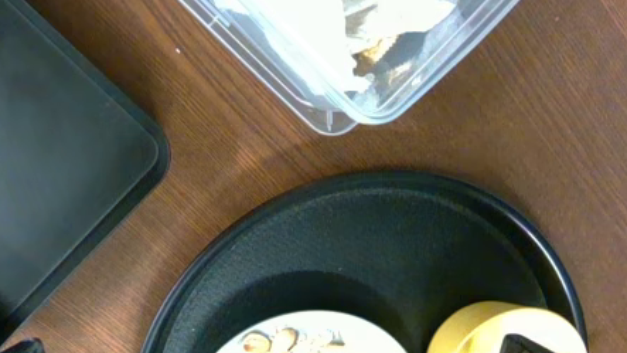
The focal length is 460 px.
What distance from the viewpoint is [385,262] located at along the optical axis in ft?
1.15

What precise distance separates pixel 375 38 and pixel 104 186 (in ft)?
0.65

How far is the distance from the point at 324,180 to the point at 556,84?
0.671 ft

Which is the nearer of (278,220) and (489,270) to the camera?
(278,220)

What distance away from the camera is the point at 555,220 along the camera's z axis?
1.283 ft

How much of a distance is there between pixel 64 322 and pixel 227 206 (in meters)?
0.14

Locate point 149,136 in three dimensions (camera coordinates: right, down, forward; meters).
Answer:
(-0.109, -0.026, 0.300)

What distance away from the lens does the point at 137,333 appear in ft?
1.02

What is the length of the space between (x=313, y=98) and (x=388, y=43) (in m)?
0.06

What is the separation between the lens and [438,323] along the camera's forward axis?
36.8 cm

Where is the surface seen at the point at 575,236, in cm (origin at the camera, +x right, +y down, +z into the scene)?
(21.8, 5.0, 39.8)

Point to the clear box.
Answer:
[290,85]

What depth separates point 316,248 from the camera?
336 mm

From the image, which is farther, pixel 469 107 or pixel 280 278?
pixel 469 107

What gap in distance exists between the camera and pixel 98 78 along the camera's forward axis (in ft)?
0.94

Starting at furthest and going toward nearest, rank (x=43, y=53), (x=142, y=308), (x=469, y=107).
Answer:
(x=469, y=107) > (x=142, y=308) > (x=43, y=53)

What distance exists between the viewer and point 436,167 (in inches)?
14.14

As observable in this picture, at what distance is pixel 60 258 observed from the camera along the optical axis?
11.52 inches
